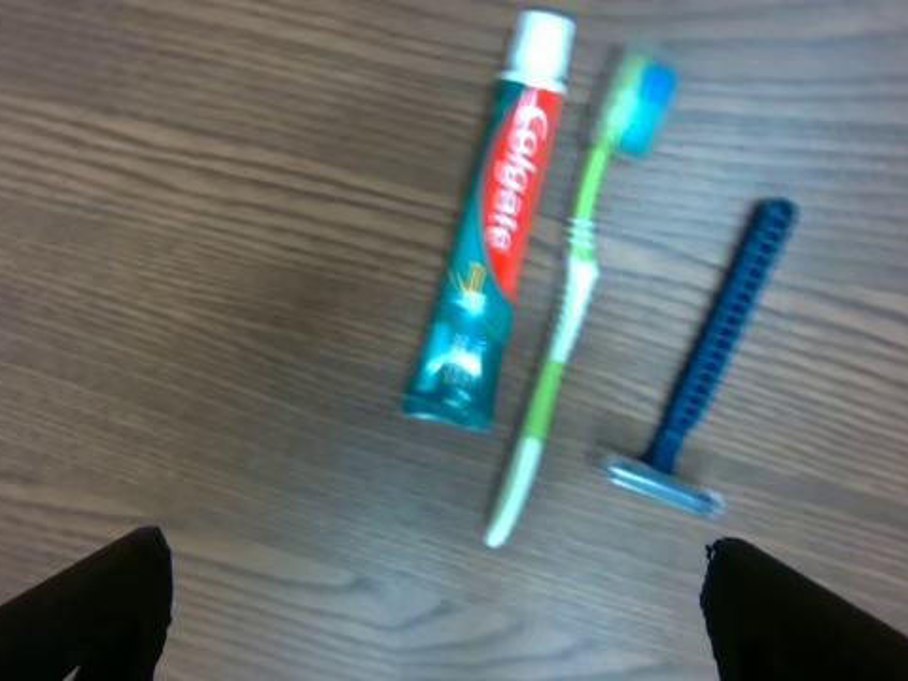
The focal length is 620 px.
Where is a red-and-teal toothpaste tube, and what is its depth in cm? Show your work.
Position in the image: (454, 379)
Edges: (463, 209), (531, 225)
Apparent size = √((531 − 463)² + (225 − 209)²) = 70 px
Actual size ≈ 2.4 cm
Depth = focal length × actual size ÷ apparent size = 620 × 2.4 ÷ 70 = 21.3 cm
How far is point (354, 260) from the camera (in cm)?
23.5
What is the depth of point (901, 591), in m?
0.233
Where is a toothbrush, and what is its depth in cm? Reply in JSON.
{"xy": [644, 84], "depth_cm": 19.9}
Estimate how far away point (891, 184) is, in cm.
20.7
